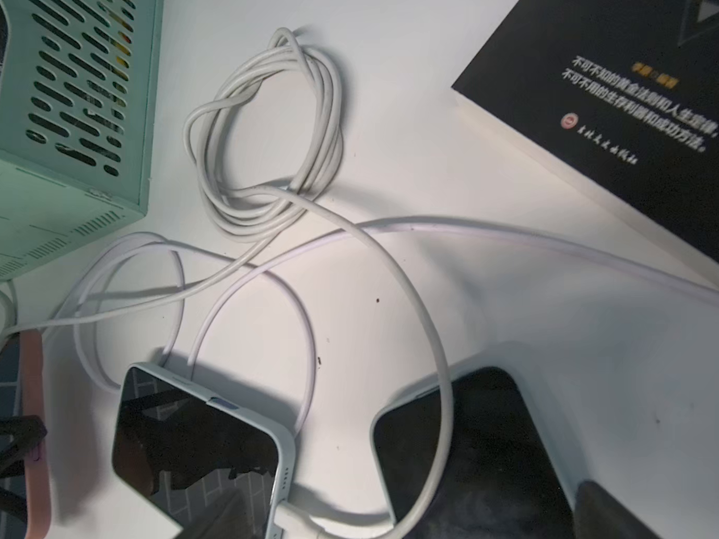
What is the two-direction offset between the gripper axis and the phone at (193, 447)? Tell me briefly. Go 12.2 cm to the left and 7.6 cm down.
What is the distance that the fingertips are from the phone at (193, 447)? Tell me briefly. 16.6 cm away.
